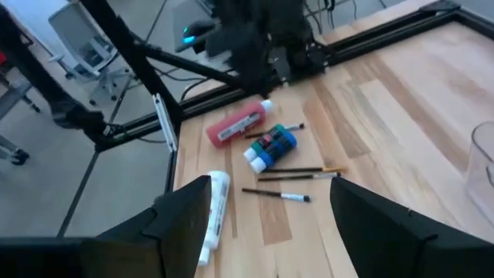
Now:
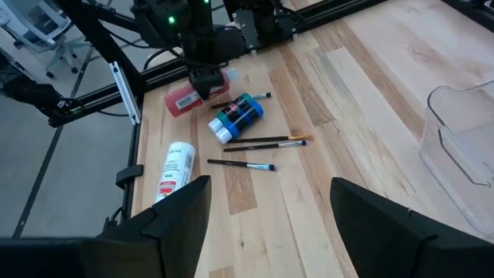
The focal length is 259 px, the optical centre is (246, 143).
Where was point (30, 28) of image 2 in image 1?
[80, 61]
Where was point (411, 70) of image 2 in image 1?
[450, 103]
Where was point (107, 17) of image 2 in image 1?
[154, 55]
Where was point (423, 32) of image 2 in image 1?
[461, 64]
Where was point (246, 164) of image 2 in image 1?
[280, 194]
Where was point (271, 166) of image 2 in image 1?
[305, 197]
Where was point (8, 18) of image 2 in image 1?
[62, 54]
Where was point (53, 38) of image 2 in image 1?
[99, 70]
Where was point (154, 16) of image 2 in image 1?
moved
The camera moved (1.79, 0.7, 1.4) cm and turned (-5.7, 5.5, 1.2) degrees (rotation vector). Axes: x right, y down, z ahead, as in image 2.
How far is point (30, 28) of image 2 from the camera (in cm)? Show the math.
In image 1: (80, 61)
Lens distortion: small
Corrected for the turn = (80, 61) rotated by (5.7, -5.5, -1.2) degrees = (33, 29)
Parallax in x = 33 - 30 = 3 px, too small to triangulate
Depth by eye: about 247.9 cm
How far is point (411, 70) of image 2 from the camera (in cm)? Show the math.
In image 1: (450, 103)
Lens distortion: small
Corrected for the turn = (450, 103) rotated by (5.7, -5.5, -1.2) degrees = (415, 76)
Parallax in y = 76 - 70 = 6 px, too small to triangulate
Depth by eye: about 47.1 cm
